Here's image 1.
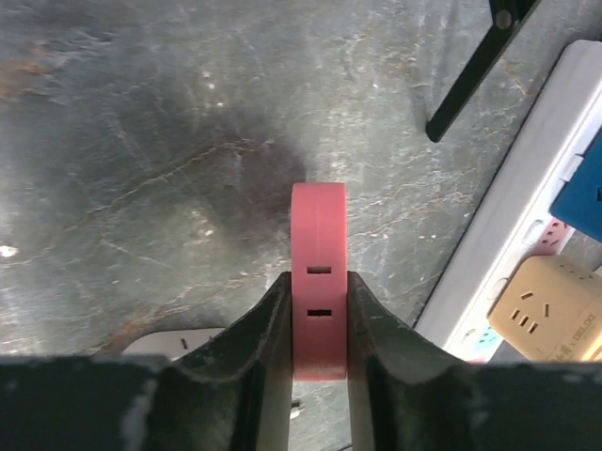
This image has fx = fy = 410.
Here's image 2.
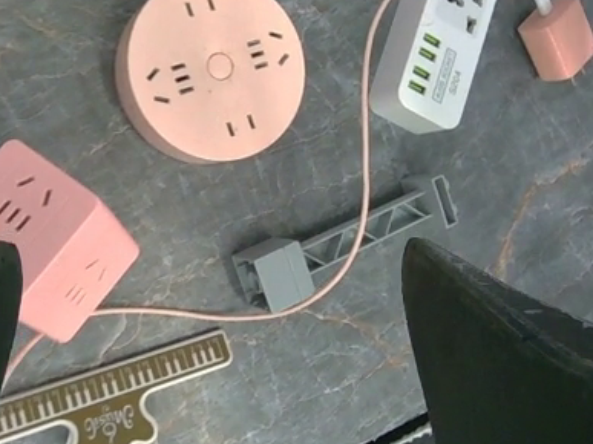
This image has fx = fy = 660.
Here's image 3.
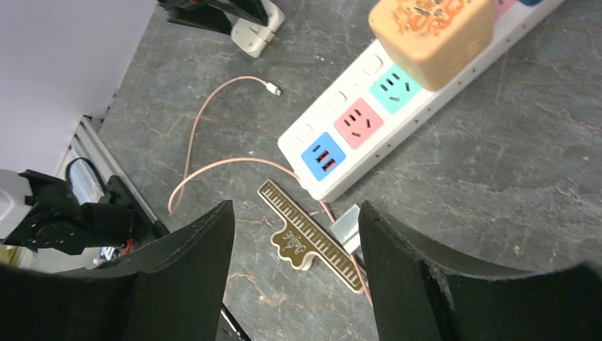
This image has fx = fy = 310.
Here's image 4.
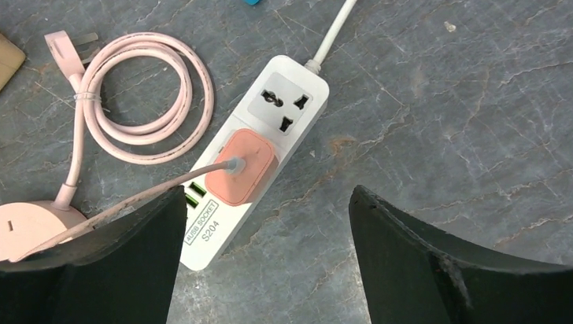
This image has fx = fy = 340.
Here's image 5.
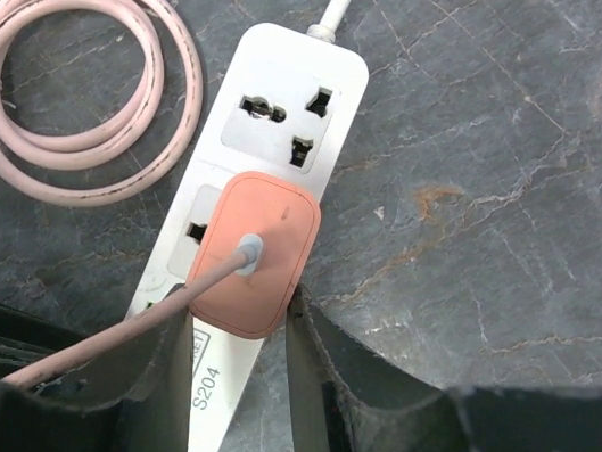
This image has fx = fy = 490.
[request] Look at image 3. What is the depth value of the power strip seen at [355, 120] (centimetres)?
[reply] 26.2 centimetres
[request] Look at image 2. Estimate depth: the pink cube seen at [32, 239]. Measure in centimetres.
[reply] 26.1 centimetres
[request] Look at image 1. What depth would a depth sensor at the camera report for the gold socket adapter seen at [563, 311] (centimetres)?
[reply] 22.1 centimetres
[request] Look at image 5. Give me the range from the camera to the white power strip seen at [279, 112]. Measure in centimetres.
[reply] 17.8 centimetres
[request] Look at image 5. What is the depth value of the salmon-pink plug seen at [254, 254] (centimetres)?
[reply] 13.5 centimetres
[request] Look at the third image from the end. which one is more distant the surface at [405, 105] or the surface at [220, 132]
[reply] The surface at [220, 132]
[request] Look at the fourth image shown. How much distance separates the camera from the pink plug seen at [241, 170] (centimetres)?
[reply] 18.8 centimetres
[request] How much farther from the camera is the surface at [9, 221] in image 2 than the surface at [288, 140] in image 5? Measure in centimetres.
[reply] 9.1 centimetres
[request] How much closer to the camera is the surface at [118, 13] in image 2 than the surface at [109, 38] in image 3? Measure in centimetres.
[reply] 25.1 centimetres
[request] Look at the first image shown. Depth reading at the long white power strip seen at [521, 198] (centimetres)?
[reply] 22.2 centimetres
